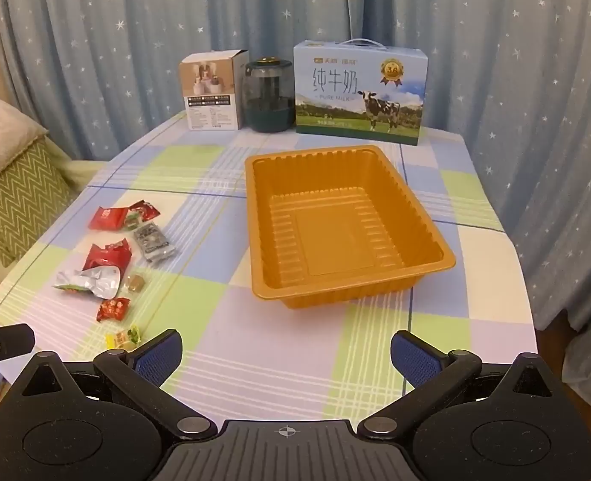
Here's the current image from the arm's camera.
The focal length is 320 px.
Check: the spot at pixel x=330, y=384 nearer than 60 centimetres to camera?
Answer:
yes
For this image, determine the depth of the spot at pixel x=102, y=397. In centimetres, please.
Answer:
~6.9 centimetres
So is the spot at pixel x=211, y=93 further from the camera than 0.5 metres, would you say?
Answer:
yes
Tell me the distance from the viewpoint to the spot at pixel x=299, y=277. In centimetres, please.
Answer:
~38.7 centimetres
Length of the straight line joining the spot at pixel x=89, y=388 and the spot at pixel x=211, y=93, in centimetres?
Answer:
~72.7 centimetres
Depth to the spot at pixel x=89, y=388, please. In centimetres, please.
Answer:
~6.9 centimetres
